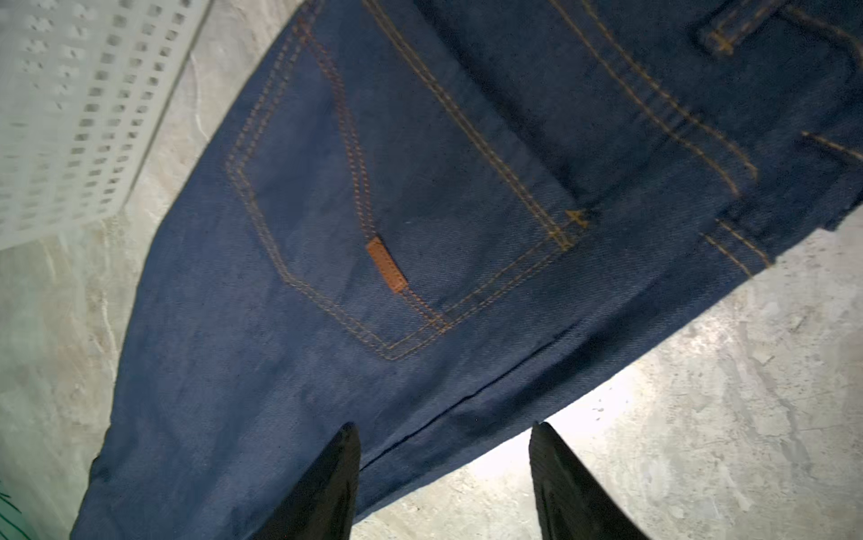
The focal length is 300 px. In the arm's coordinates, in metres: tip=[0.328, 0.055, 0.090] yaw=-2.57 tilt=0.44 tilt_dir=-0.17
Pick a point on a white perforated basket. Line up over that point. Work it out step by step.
White perforated basket: pixel (91, 57)
Spot straight below the gripper: (480, 349)
Error right in the image ≈ -0.192 m
Error up in the image ≈ 0.136 m
Image right, in the arm's axes = (cos(yaw), sin(yaw)) = (cos(-2.57), sin(-2.57)) = (-0.841, -0.541)
Image up, in the arm's axes = (-sin(yaw), cos(yaw)) = (0.541, -0.841)
Move = error right * image right + error up * image up = -0.192 * (-0.841, -0.541) + 0.136 * (0.541, -0.841) = (0.235, -0.011) m
Target = tip + move = (0.328, 0.055) + (0.235, -0.011) = (0.563, 0.044) m
Distance to move = sqrt(0.235^2 + (-0.011)^2) = 0.235 m
Lined up to begin with (within 0.02 m)? 0.235 >= 0.02, so no
